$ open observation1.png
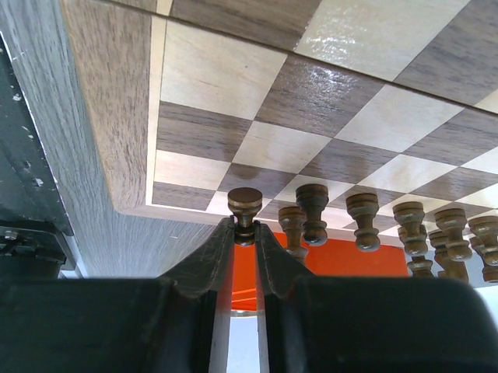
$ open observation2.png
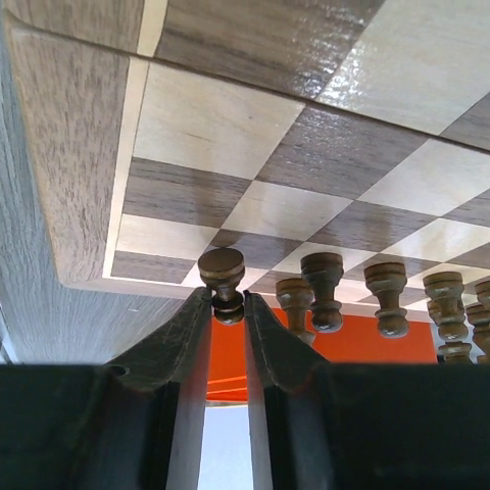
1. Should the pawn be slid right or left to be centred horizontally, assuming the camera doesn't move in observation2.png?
left
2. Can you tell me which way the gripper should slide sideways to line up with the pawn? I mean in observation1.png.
right
